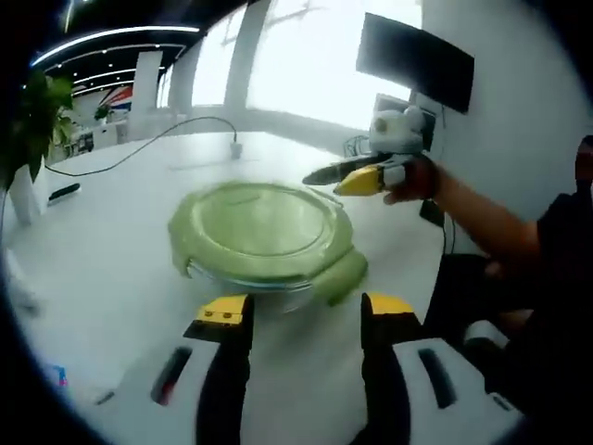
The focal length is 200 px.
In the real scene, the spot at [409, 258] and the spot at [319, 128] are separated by 153.7 centimeters, point to point.
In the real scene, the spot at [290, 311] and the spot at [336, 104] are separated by 161.3 centimeters, point to point.
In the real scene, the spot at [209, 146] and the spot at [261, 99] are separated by 153.0 centimeters, point to point.
